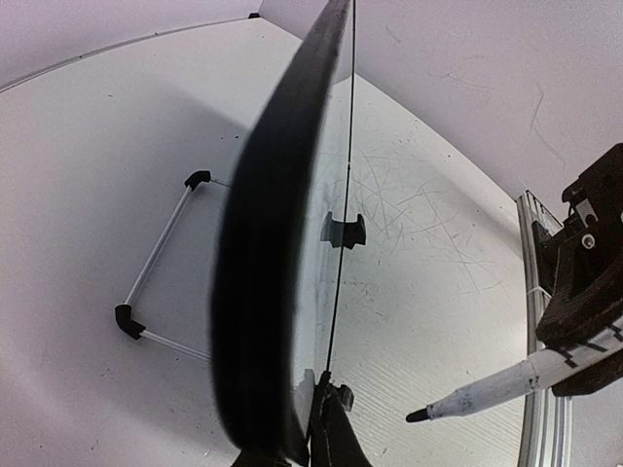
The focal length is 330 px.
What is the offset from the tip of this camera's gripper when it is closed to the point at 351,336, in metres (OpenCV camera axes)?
(0.040, 0.040, 0.173)

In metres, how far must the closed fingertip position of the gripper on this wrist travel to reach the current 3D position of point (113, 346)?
0.16

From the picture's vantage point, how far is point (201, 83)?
0.40 meters

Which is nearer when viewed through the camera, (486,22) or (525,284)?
(525,284)

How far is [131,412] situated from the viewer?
0.17 metres

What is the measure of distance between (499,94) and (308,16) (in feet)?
1.47

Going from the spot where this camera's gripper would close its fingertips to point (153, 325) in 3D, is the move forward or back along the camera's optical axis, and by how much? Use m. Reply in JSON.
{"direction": "forward", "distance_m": 0.112}

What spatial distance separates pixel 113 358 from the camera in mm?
180

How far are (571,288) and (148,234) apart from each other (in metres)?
0.27

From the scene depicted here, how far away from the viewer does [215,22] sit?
0.58 m

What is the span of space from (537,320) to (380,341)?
0.995 ft

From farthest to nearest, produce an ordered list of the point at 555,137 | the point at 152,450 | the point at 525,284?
1. the point at 555,137
2. the point at 525,284
3. the point at 152,450

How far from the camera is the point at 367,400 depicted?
23.6cm

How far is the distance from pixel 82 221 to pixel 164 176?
89 millimetres

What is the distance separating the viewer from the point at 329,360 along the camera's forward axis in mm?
245

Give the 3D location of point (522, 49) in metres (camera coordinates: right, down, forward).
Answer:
(0.421, -0.343, 0.477)

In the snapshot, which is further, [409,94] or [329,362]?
[409,94]

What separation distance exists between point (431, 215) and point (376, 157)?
0.11m

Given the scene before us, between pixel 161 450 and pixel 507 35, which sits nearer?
pixel 161 450

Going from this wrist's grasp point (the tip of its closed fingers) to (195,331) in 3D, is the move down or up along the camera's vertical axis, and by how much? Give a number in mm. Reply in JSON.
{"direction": "down", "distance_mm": 21}

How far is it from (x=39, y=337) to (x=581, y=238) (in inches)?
11.82

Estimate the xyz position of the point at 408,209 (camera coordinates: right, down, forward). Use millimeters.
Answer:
(136, -23, 414)

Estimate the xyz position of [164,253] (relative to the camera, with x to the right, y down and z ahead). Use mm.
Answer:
(-108, 20, 242)

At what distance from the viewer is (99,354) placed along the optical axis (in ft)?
0.58

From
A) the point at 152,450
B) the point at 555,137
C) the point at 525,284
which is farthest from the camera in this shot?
the point at 555,137

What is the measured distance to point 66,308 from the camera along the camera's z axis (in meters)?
0.18

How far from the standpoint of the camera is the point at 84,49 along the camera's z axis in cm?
35.4
